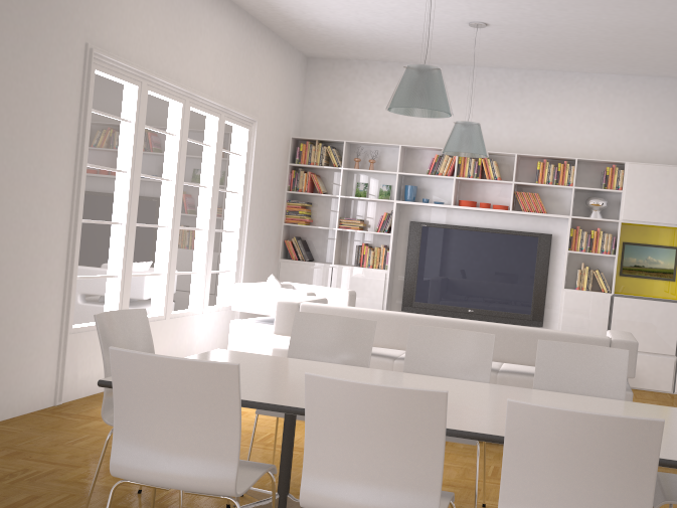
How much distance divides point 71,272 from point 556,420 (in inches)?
175

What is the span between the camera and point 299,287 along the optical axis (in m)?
9.03

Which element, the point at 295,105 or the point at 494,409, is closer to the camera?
the point at 494,409

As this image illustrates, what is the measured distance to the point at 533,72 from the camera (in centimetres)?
1029

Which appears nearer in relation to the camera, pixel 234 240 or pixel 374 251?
pixel 234 240

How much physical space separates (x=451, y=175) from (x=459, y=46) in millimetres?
1537

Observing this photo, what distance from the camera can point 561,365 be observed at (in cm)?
466

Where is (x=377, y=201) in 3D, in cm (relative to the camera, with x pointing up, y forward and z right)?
(63, 1067, 47)

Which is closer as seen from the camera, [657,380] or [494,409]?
[494,409]

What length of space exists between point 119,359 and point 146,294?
460 centimetres

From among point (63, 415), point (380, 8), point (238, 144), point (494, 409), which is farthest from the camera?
point (238, 144)

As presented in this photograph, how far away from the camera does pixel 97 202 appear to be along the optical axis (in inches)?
264

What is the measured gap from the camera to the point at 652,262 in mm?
9848

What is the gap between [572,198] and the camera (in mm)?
9812

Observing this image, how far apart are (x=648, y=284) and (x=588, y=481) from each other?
765cm

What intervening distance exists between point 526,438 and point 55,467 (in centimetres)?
301

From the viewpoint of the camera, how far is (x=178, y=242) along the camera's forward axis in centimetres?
811

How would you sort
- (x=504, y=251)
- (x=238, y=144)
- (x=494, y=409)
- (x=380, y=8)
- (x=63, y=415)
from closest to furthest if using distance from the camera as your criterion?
1. (x=494, y=409)
2. (x=63, y=415)
3. (x=380, y=8)
4. (x=238, y=144)
5. (x=504, y=251)

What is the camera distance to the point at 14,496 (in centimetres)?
430

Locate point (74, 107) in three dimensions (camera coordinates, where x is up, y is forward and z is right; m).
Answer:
(1.00, 6.22, -1.80)

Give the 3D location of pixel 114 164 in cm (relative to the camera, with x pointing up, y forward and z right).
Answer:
(68, 689, -170)

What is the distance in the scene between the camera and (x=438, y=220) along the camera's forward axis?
10489 millimetres

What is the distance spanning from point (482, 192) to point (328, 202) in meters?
1.87
